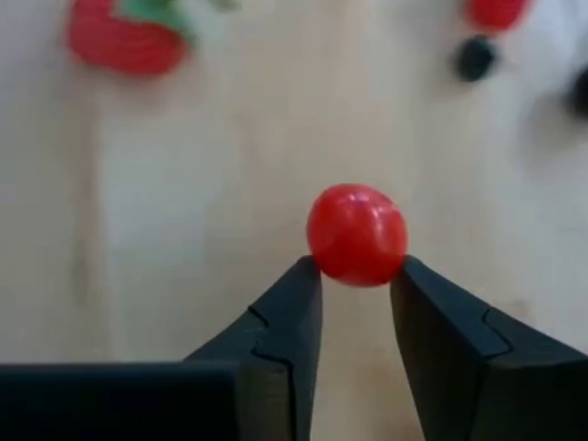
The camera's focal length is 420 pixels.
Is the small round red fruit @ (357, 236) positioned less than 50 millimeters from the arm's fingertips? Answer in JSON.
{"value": true}

